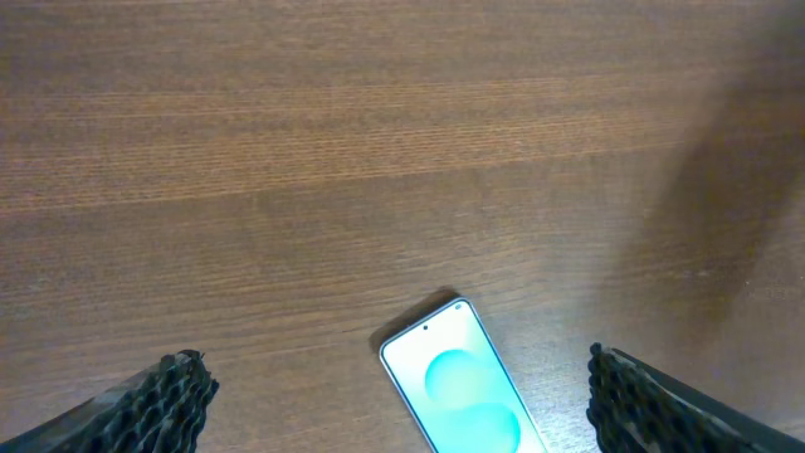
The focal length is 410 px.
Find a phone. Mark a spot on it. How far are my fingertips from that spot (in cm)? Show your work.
Where the fingertips would meet: pixel (399, 371), depth ~ 9.5 cm
Phone: pixel (445, 369), depth ~ 27.2 cm
Ahead = object depth - fingertip depth = 27.2 - 9.5 = 17.7 cm
Right of the fingertips ~ 2.9 cm
Down from the fingertips ~ 6.1 cm
Total distance = sqrt(ahead**2 + right**2 + down**2) = sqrt(17.7**2 + 2.9**2 + 6.1**2) = 18.9 cm
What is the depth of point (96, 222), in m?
0.24
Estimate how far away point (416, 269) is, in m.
0.28
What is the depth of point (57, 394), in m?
0.23
